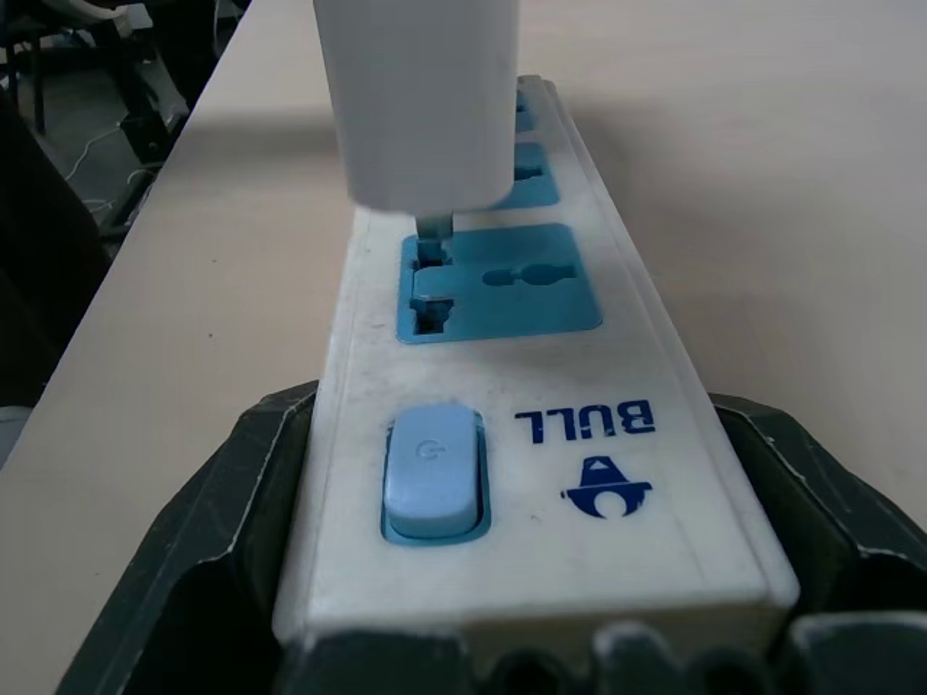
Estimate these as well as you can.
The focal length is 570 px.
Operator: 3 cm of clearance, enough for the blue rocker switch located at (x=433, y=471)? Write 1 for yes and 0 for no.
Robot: 1
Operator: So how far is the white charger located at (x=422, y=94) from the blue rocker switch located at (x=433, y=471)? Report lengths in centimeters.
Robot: 4.3 cm
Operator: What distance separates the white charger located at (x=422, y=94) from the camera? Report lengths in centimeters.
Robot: 6.5 cm
